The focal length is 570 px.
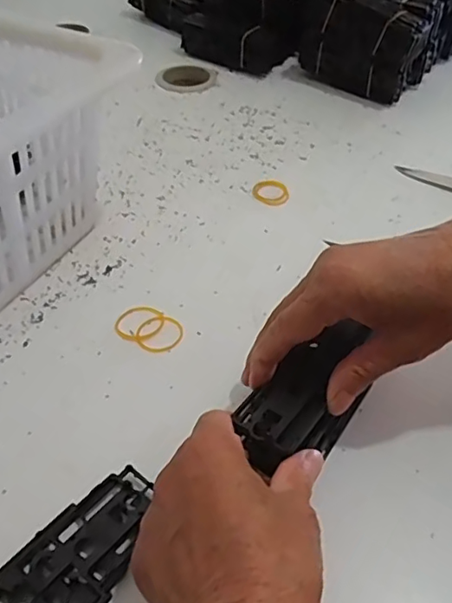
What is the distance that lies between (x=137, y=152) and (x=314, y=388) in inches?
13.15

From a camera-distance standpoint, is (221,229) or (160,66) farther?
(160,66)

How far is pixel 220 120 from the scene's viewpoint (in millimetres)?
593

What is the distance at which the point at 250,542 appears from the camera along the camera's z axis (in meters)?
0.21

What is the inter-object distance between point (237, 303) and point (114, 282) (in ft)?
0.31

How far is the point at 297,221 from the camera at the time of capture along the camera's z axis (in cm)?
47.4

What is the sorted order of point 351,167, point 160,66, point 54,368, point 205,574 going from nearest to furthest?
point 205,574
point 54,368
point 351,167
point 160,66

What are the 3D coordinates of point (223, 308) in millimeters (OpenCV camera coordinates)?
(-1, 5, 402)

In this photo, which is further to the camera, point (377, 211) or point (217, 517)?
point (377, 211)

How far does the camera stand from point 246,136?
569mm

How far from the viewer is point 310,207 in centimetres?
49.0

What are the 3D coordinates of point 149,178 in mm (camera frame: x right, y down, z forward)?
(-70, -113, 516)

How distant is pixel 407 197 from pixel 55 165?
0.984 feet

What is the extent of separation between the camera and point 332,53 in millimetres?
622

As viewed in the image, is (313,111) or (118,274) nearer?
(118,274)

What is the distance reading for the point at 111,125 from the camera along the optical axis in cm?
58.9

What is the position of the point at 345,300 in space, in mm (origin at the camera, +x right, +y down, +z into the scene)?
(56, -1, 266)

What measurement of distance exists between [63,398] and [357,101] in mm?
465

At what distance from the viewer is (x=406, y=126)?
583mm

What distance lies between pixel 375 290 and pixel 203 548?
134mm

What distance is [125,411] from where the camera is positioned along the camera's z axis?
34.1cm

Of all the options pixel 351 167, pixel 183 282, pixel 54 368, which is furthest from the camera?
pixel 351 167

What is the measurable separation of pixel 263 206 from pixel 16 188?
0.21m
